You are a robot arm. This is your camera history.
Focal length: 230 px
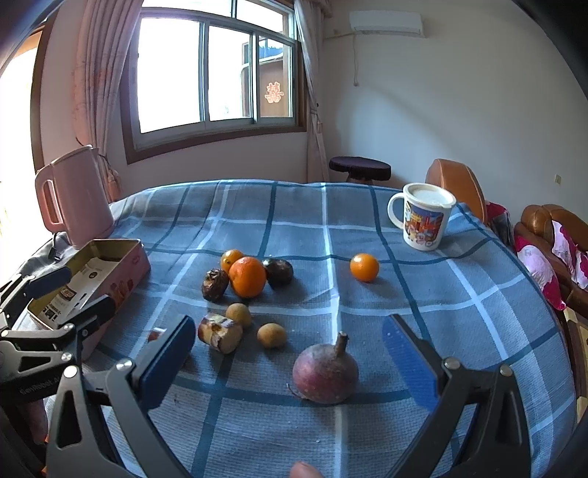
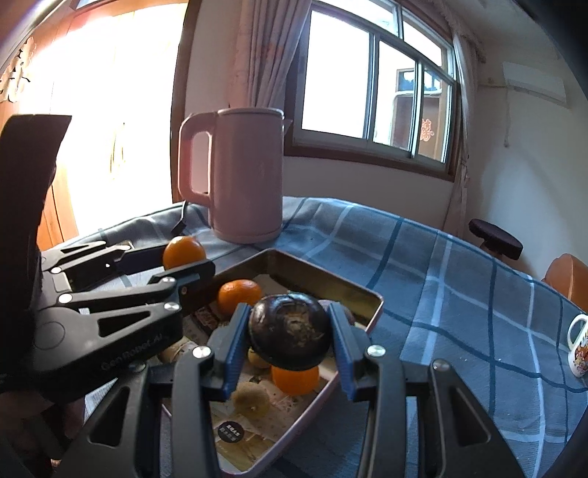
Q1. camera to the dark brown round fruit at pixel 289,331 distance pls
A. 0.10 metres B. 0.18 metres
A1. A.

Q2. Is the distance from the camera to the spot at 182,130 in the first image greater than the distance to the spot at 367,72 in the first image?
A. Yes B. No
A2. B.

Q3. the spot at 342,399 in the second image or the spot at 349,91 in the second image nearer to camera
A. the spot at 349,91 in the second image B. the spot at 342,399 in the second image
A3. B.

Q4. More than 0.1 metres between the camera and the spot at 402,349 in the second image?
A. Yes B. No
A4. A.

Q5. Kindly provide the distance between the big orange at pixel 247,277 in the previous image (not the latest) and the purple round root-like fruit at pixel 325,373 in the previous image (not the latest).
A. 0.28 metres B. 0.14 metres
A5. B.

